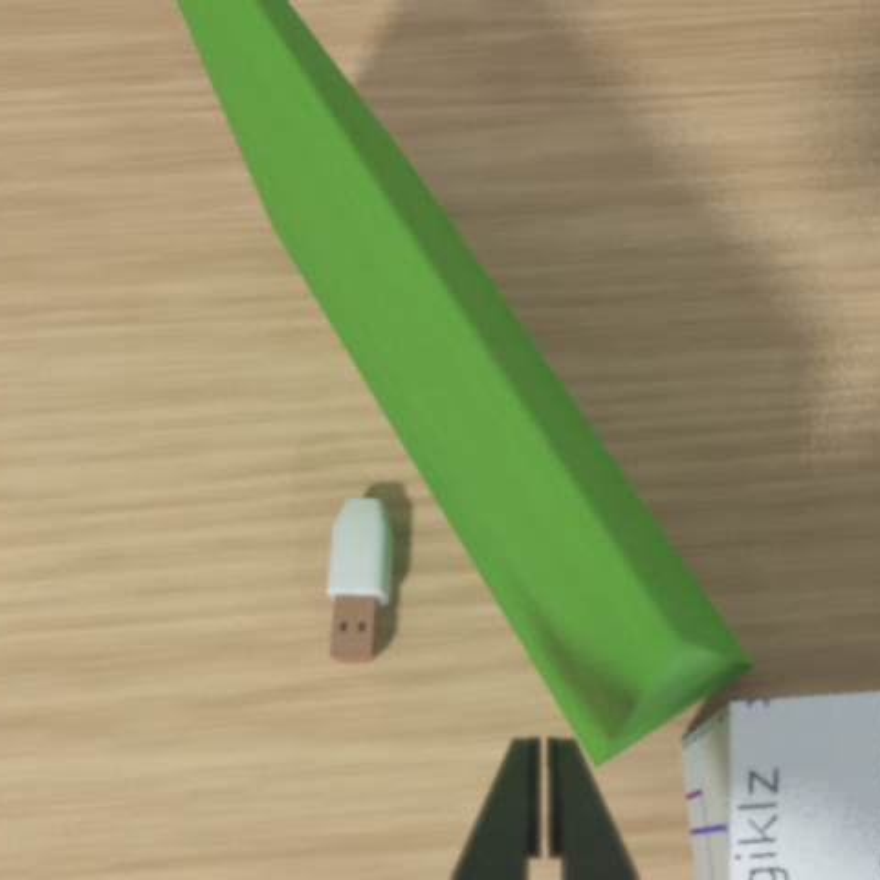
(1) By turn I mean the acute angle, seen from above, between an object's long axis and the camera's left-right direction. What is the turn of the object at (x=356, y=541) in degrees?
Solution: 87 deg
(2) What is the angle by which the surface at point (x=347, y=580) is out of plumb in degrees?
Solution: 88 deg
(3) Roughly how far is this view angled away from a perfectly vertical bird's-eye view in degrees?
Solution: 24 deg
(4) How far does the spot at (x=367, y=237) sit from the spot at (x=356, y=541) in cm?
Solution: 9.2 cm
